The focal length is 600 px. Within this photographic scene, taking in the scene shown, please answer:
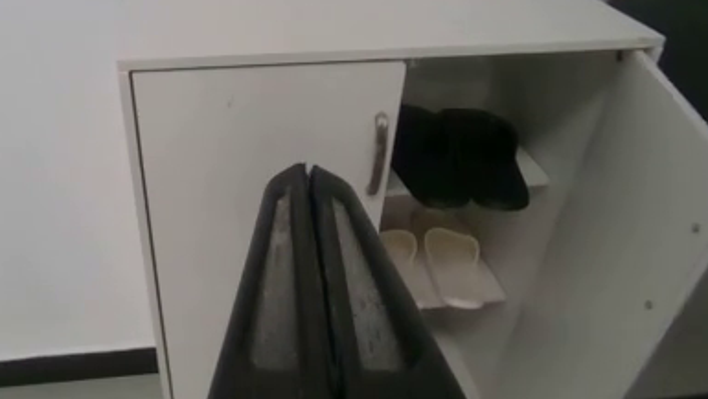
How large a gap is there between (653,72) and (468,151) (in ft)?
0.726

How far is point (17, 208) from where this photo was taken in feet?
2.640

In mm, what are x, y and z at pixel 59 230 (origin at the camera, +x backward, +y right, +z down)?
(-844, -436, 46)

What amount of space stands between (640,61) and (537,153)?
202mm

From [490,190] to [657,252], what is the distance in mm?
178

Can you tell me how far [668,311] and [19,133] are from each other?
2.487ft

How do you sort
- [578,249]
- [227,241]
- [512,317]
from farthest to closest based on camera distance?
[512,317] > [578,249] > [227,241]

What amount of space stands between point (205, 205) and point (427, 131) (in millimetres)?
333

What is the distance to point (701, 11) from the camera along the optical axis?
735mm

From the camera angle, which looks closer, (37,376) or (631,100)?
(631,100)

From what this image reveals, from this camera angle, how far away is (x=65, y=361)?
989 millimetres

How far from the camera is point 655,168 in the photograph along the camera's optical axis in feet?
1.980

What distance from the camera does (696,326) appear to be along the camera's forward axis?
0.906m

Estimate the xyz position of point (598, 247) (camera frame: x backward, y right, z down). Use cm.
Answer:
(-69.0, 25.5, 5.1)

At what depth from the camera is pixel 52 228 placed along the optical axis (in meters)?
0.839

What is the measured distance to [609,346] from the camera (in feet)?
2.227

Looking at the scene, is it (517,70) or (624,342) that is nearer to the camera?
(624,342)

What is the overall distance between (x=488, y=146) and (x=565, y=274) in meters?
0.176

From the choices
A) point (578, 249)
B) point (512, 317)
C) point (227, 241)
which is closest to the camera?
point (227, 241)

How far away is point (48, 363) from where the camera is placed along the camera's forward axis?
98.1 centimetres

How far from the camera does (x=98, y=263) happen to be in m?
0.897

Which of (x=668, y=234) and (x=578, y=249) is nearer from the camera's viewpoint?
(x=668, y=234)

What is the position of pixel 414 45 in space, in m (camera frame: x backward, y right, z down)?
(-0.519, 0.048, -0.128)
